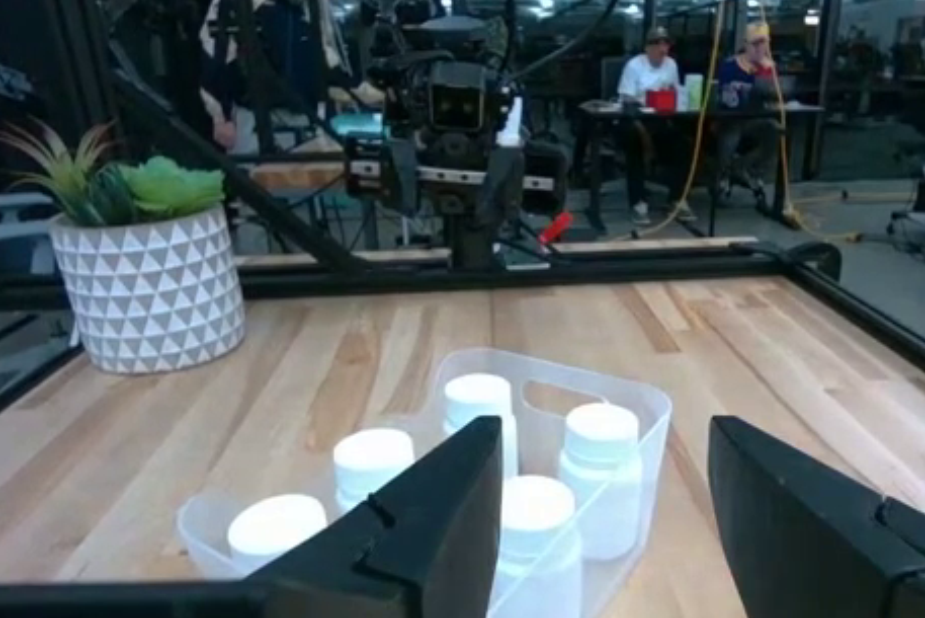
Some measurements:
Determine how far the end effector tips are from the bottle at <616, 491>.
A: 38.1 cm B: 12.5 cm C: 26.3 cm D: 18.1 cm
D
Determine how far the end effector tips are from the round white cap at <604, 430>.
A: 20.9 cm B: 40.3 cm C: 77.8 cm D: 150.3 cm
A
